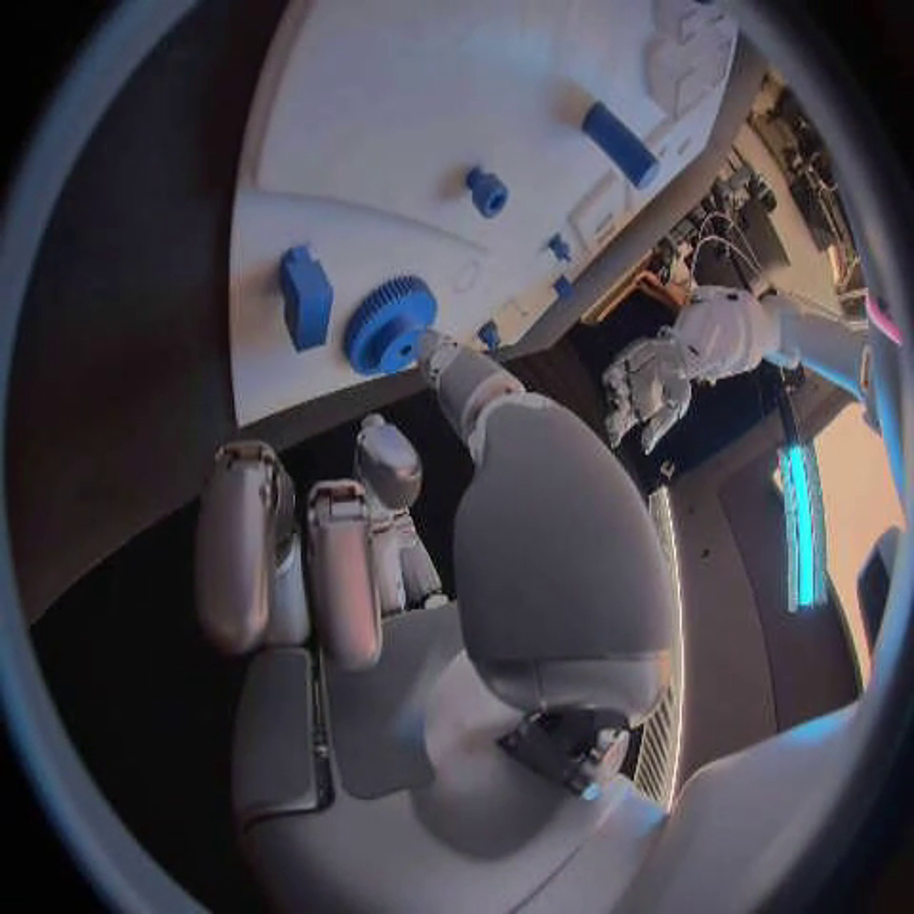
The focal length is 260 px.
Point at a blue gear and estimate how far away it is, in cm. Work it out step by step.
Position in the image: (387, 320)
Edge pixels: (352, 367), (429, 290)
Apparent span = √((429 − 352)² + (367 − 290)²) = 109 px
Physical span ≈ 5.5 cm
Depth = focal length × physical span / apparent span = 260 × 5.5 / 109 = 13.1 cm
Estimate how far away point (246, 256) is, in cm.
5.9
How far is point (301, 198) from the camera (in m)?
0.059
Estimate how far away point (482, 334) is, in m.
0.263
